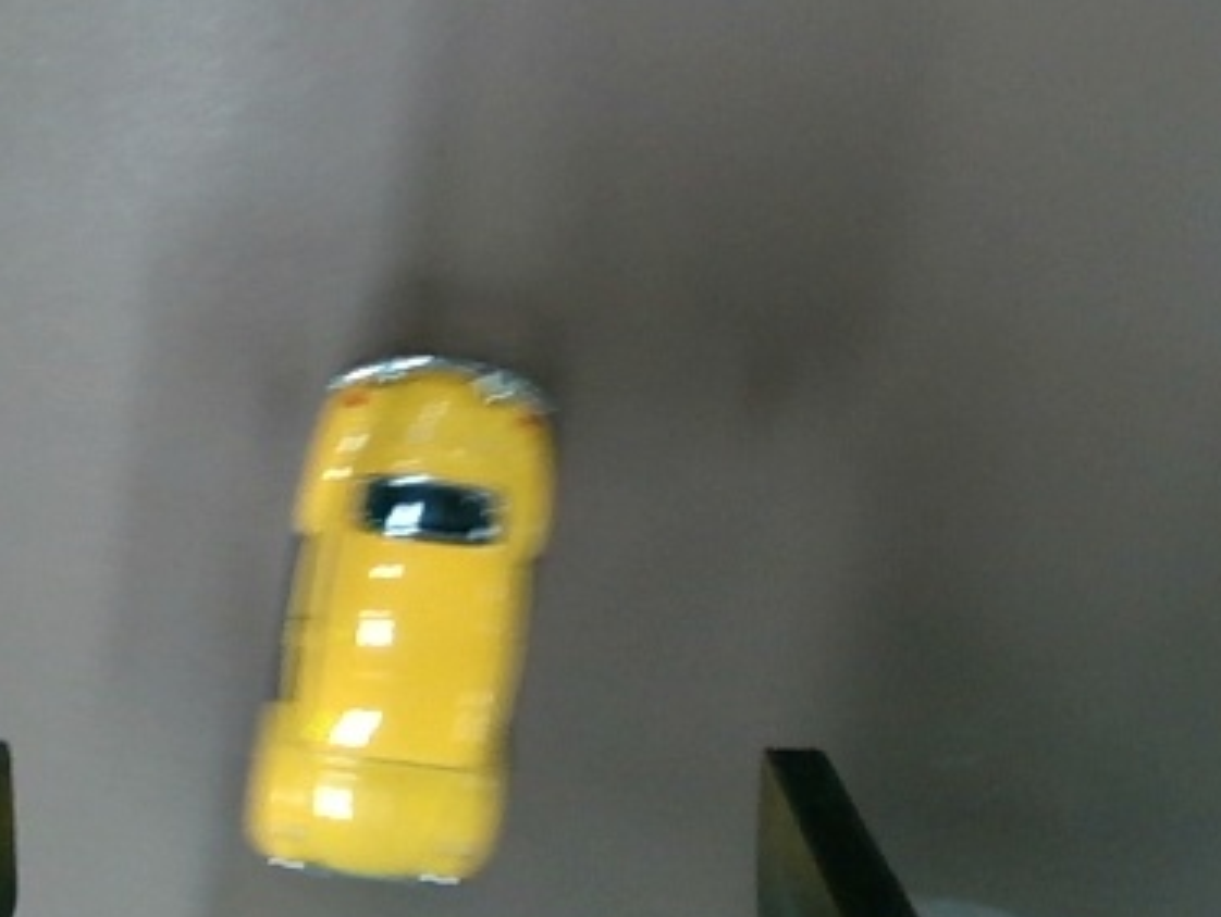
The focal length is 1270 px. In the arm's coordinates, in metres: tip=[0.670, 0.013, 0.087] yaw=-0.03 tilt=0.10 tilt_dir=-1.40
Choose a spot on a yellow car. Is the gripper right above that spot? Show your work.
Yellow car: at (429, 484)
Going straight down, the gripper lands at: (402, 614)
Offset right in the image ≈ 0.005 m
Offset up in the image ≈ 0.021 m
Image right, in the arm's axes = (cos(yaw), sin(yaw)) = (cos(-0.03), sin(-0.03)) = (1.000, -0.030)
Image up, in the arm's axes = (-sin(yaw), cos(yaw)) = (0.030, 1.000)
Move = offset right × image right + offset up × image up = 0.005 × (1.000, -0.030) + 0.021 × (0.030, 1.000) = (0.006, 0.021) m
Goal = tip + move = (0.670, 0.013) + (0.006, 0.021) = (0.676, 0.034) m
Length of the move = √(0.006² + 0.021²) = 0.022 m
Lined up (within 0.02 m)? 0.022 ≥ 0.02, so no
